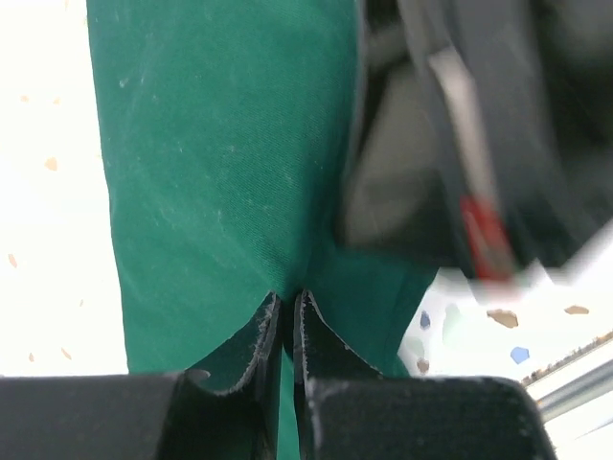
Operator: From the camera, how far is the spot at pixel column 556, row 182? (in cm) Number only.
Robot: 6.1
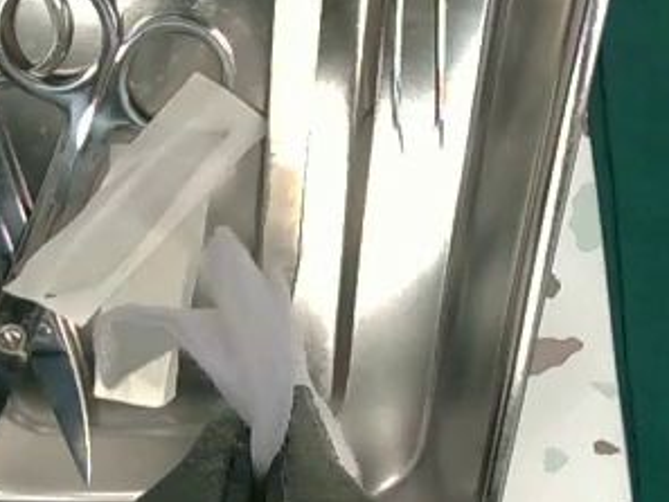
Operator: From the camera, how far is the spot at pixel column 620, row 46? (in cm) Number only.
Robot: 19.8
